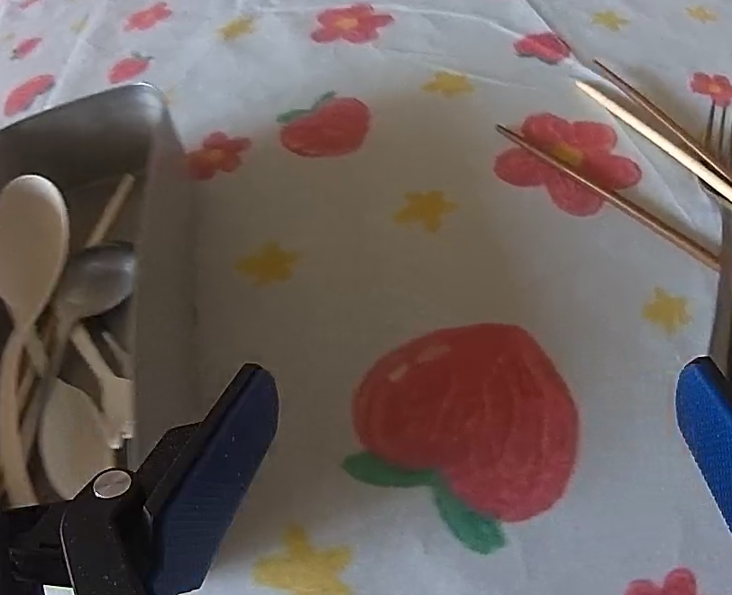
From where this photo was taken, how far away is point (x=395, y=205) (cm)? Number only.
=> 24.6
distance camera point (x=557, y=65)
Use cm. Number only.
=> 28.9
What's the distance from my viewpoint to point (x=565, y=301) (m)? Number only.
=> 0.208
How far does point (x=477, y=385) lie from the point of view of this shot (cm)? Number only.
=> 19.5
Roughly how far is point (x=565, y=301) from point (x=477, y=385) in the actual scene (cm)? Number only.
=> 5.0
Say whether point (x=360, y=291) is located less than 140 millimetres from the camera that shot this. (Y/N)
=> N.
